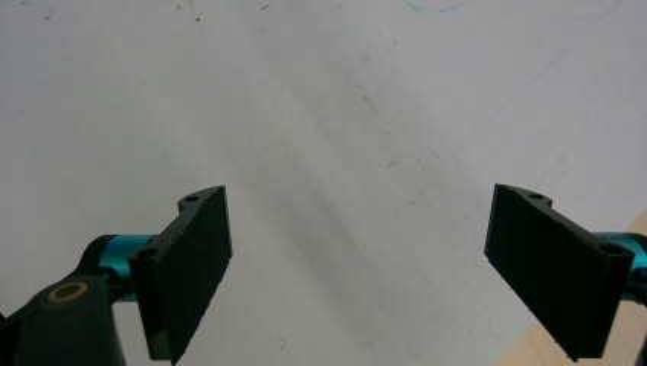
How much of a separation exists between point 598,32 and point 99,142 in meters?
0.345

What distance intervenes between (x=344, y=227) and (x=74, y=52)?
191 mm

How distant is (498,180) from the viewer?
225mm

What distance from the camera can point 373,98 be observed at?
0.215 m

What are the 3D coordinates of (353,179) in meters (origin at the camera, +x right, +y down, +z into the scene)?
(0.019, -0.002, 0.211)

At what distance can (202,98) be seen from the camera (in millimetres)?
201

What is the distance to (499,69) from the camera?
22.8 centimetres

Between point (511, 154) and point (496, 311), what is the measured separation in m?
0.107

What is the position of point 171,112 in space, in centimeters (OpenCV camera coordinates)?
(-9.1, -4.2, 19.9)

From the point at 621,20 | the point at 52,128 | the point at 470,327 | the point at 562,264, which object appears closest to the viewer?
the point at 562,264

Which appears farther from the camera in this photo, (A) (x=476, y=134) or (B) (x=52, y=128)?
(A) (x=476, y=134)

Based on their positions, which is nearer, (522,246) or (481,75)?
(522,246)

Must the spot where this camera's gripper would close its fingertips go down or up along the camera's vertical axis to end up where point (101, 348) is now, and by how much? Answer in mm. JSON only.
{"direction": "down", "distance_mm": 16}

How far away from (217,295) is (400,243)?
11.8 centimetres

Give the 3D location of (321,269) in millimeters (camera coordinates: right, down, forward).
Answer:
(-1, 54, 206)

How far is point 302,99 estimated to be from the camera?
209 mm

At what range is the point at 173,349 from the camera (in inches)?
2.60

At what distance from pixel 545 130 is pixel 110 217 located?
288 mm

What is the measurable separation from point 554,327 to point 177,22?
0.230 m

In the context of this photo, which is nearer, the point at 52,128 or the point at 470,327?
the point at 52,128

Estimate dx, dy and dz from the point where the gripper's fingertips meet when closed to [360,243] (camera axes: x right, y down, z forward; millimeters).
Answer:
(15, 32, 98)

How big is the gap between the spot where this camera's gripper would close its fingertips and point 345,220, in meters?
0.099

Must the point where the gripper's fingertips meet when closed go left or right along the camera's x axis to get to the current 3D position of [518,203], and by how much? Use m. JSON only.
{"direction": "right", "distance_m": 0.045}

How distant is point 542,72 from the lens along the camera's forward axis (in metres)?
0.232

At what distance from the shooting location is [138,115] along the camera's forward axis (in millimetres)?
196

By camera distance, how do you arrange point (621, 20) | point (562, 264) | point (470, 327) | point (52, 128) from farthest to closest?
1. point (621, 20)
2. point (470, 327)
3. point (52, 128)
4. point (562, 264)

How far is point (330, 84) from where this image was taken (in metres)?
0.212
